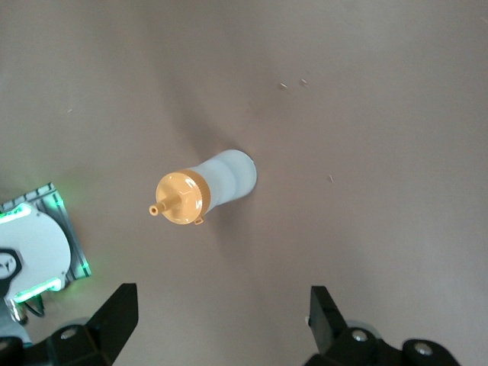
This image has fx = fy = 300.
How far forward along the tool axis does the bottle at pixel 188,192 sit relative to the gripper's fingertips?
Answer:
123 millimeters
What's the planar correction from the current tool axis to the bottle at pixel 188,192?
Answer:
Left: 42 millimeters and up: 38 millimeters
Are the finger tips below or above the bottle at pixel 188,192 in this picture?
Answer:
Below
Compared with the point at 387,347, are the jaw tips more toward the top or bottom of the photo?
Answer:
Top
